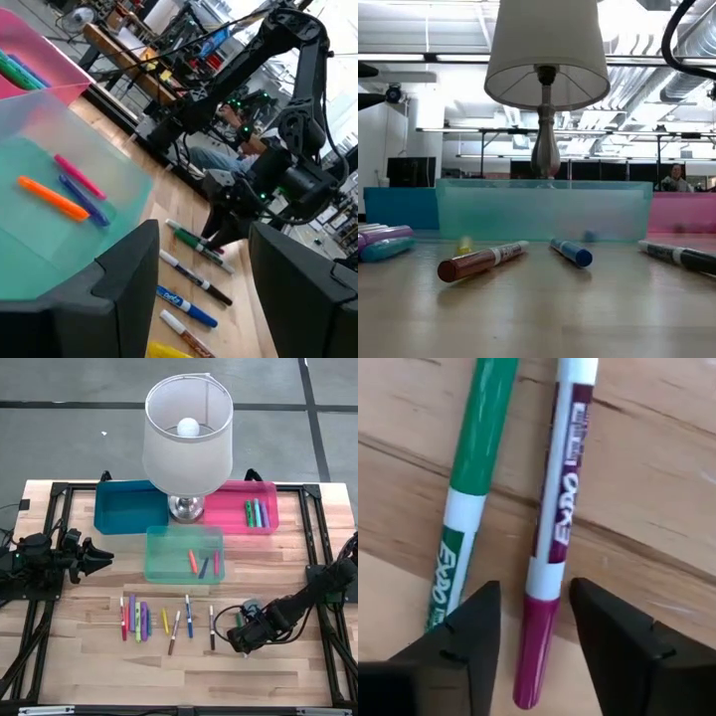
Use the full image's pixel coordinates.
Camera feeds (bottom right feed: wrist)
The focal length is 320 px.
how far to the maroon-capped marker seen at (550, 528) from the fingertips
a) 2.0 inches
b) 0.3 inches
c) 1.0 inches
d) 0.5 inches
c
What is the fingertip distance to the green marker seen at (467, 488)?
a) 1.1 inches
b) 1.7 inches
b
